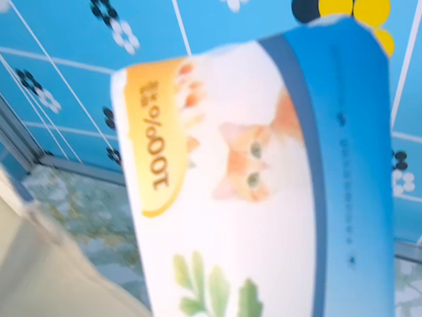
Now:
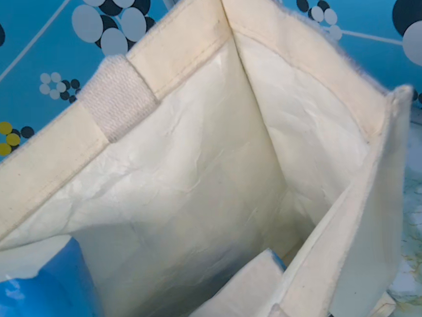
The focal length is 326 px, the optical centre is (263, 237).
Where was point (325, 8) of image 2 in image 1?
hidden
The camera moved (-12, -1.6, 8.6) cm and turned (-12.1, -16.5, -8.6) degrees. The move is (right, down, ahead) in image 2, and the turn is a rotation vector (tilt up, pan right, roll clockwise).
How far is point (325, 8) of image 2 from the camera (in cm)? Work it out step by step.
In image 1: hidden, so can't triangulate
Depth by eye ≈ 44.2 cm
